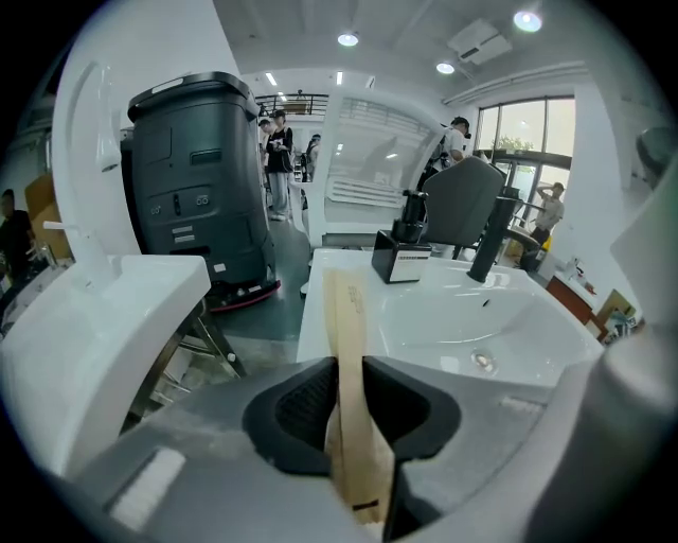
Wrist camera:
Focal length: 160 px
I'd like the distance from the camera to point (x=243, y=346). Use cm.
around 63.5 cm
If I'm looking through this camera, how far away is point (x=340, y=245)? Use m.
around 0.591 m
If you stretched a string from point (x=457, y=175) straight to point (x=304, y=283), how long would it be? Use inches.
around 38.0 in
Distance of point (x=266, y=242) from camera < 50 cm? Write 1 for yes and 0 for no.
0
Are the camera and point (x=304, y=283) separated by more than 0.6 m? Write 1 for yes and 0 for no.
1
